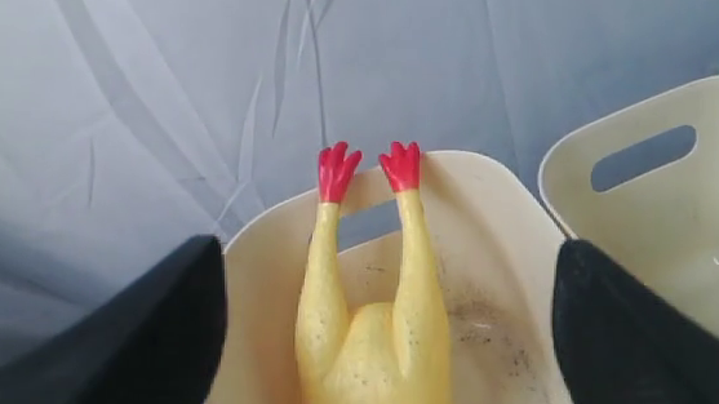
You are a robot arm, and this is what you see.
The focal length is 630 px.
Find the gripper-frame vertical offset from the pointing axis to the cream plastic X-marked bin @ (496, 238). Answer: down 5.4 inches
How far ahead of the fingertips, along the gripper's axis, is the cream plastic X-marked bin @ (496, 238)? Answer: approximately 9.2 inches
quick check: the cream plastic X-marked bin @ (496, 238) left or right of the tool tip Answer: right
